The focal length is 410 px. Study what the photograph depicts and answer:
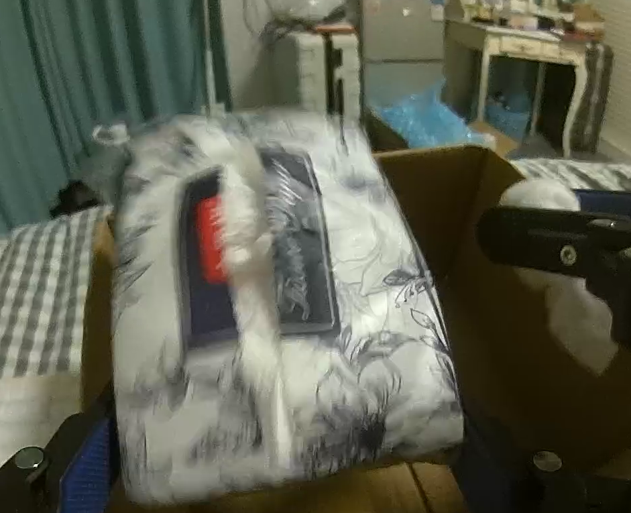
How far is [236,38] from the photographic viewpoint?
1.73m

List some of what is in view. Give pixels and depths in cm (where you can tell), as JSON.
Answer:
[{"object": "open cardboard box", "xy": [447, 190], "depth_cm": 23.8}, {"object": "white bag", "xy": [575, 311]}]

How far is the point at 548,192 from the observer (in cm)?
14.4

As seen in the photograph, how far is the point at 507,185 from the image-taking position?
21.0 cm

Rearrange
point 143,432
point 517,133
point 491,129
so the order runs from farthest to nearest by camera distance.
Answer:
point 517,133 → point 491,129 → point 143,432

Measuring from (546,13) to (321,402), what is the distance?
2.45 metres

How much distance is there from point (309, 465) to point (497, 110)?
2.09m

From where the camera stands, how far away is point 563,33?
63.96 inches

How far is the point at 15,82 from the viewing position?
1259 mm

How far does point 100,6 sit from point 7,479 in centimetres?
206.4

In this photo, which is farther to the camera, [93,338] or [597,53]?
[597,53]

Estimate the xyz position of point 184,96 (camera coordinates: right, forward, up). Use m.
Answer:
(-0.635, 1.864, 0.793)

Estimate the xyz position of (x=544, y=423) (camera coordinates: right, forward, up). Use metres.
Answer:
(0.130, 0.192, -0.091)

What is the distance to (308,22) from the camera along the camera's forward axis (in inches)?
57.79

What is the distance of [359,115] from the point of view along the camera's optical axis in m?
1.68

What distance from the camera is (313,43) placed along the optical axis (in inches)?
56.61

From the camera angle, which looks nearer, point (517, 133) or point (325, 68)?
point (325, 68)

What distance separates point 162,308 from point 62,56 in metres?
2.05
